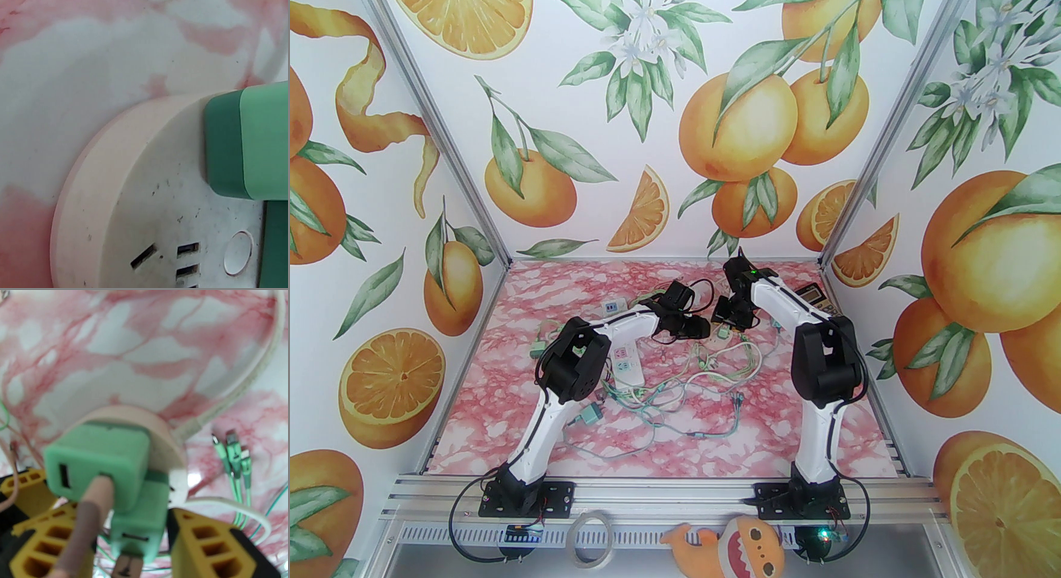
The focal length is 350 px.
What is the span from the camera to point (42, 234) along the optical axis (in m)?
0.094

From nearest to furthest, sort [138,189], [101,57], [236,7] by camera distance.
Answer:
1. [138,189]
2. [101,57]
3. [236,7]

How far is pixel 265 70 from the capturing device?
0.157 meters

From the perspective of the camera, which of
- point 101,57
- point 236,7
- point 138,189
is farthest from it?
point 236,7

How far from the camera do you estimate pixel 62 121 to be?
0.098 meters

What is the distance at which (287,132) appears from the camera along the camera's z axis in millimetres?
71

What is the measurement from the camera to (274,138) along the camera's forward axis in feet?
0.242

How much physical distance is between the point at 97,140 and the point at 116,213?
3.0cm

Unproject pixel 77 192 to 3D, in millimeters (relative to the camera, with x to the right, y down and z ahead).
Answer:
(-17, 13, 90)

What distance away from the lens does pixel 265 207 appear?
0.344ft

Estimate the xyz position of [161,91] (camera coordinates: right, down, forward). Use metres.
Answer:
(0.006, -0.018, 0.119)

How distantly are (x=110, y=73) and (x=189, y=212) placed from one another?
0.049m

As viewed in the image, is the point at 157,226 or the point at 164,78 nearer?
the point at 157,226

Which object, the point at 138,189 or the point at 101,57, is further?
the point at 101,57

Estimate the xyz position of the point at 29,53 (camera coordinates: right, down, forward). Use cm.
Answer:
(-3.2, -2.5, 9.2)

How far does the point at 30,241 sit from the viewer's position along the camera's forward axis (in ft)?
0.301

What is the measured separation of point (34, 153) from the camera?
93 mm

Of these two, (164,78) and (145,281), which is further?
(164,78)

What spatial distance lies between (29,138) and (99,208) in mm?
30

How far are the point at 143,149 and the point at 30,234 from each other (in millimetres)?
41

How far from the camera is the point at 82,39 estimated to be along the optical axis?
0.333ft
